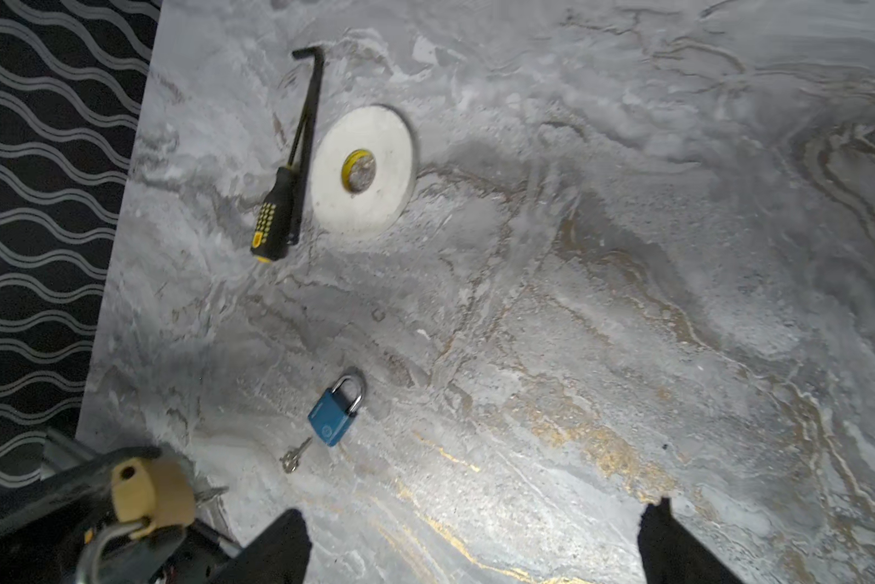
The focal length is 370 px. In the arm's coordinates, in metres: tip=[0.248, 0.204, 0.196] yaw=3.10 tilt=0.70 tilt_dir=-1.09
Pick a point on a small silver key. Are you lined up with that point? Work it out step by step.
Small silver key: at (289, 460)
Going straight down, the gripper lands at: (571, 426)
Error right in the image ≈ -0.270 m
Error up in the image ≈ -0.043 m
Image right, in the arm's axes = (cos(yaw), sin(yaw)) = (cos(3.10), sin(3.10)) = (-0.999, 0.042)
Image up, in the arm's axes = (-sin(yaw), cos(yaw)) = (-0.042, -0.999)
Move = error right × image right + error up × image up = -0.270 × (-0.999, 0.042) + (-0.043) × (-0.042, -0.999) = (0.272, 0.032) m
New position = tip + move = (0.248, 0.204) + (0.272, 0.032) = (0.520, 0.236) m
Distance to move = √(0.272² + 0.032²) = 0.274 m
Lined up (within 0.02 m)? 0.274 ≥ 0.02, so no
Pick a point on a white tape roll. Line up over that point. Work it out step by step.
White tape roll: at (369, 133)
Going straight down, the gripper lands at: (571, 426)
Error right in the image ≈ -0.174 m
Error up in the image ≈ 0.245 m
Image right, in the arm's axes = (cos(yaw), sin(yaw)) = (cos(3.10), sin(3.10)) = (-0.999, 0.042)
Image up, in the arm's axes = (-sin(yaw), cos(yaw)) = (-0.042, -0.999)
Move = error right × image right + error up × image up = -0.174 × (-0.999, 0.042) + 0.245 × (-0.042, -0.999) = (0.164, -0.252) m
New position = tip + move = (0.248, 0.204) + (0.164, -0.252) = (0.412, -0.048) m
Distance to move = √(0.164² + (-0.252)²) = 0.301 m
Lined up already (within 0.02 m)? 0.301 ≥ 0.02, so no
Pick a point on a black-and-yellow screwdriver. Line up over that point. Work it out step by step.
Black-and-yellow screwdriver: at (278, 225)
Going straight down, the gripper lands at: (571, 426)
Error right in the image ≈ -0.278 m
Error up in the image ≈ 0.174 m
Image right, in the arm's axes = (cos(yaw), sin(yaw)) = (cos(3.10), sin(3.10)) = (-0.999, 0.042)
Image up, in the arm's axes = (-sin(yaw), cos(yaw)) = (-0.042, -0.999)
Move = error right × image right + error up × image up = -0.278 × (-0.999, 0.042) + 0.174 × (-0.042, -0.999) = (0.270, -0.186) m
New position = tip + move = (0.248, 0.204) + (0.270, -0.186) = (0.518, 0.018) m
Distance to move = √(0.270² + (-0.186)²) = 0.328 m
Lined up already (within 0.02 m)? 0.328 ≥ 0.02, so no
